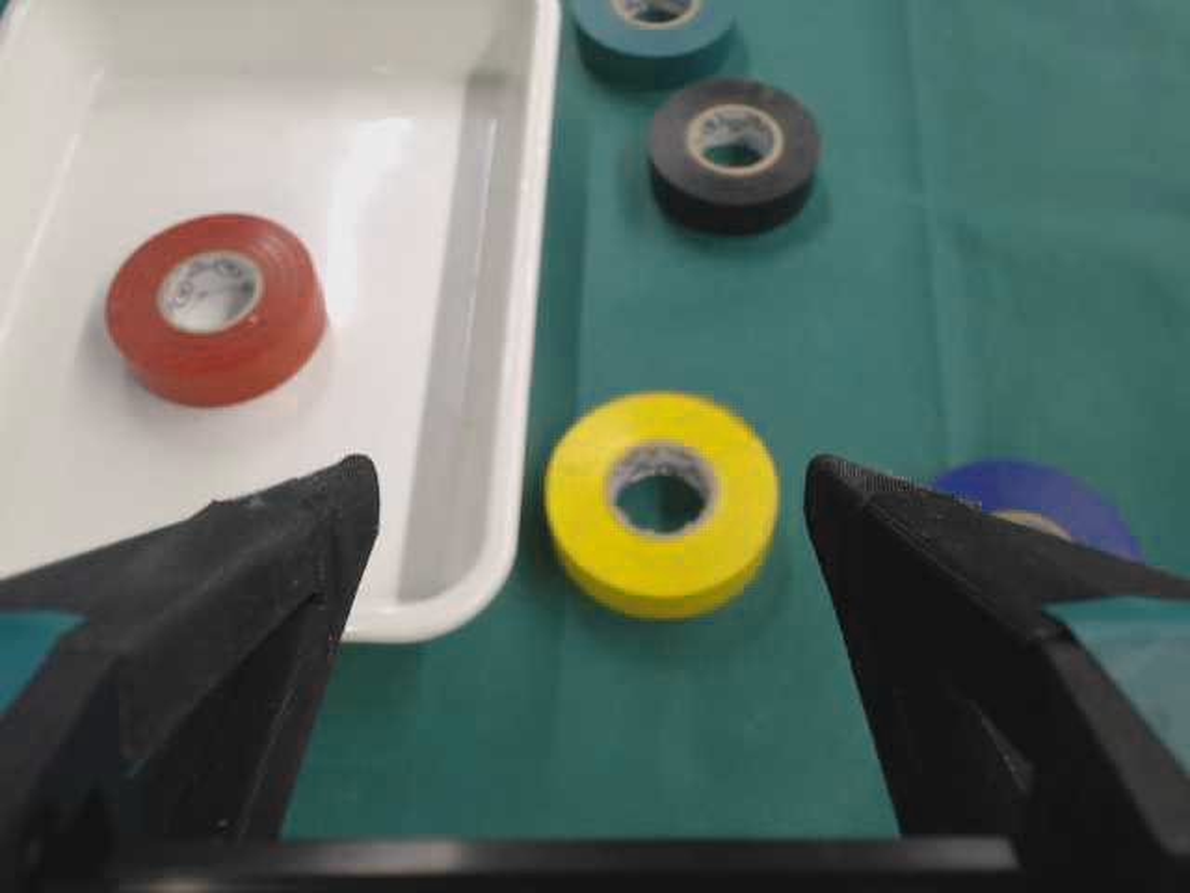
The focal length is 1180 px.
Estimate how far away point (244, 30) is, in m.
0.501
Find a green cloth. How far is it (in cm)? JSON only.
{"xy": [1138, 637], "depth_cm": 9.6}
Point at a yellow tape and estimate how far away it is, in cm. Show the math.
Pixel: (688, 572)
Opposite edges: (547, 506), (778, 506)
Apparent size = 778 − 547 = 231 px
Actual size ≈ 7.4 cm
Depth = focal length × actual size / apparent size = 1180 × 7.4 / 231 = 37.8 cm
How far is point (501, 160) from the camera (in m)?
0.469
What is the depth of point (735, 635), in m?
0.374
